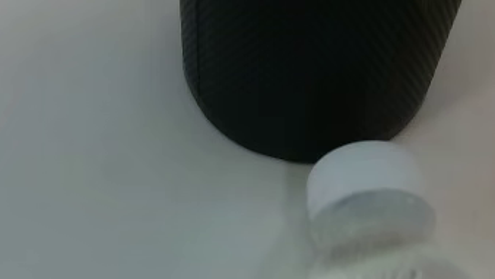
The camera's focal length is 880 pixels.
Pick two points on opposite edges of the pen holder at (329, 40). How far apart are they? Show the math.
Physical size ≈ 7.3 cm
Edges: (181, 35), (447, 35)
Size in the image = 447 - 181 = 266 px
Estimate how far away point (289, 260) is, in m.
0.25
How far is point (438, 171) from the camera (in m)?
0.26
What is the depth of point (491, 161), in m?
0.27
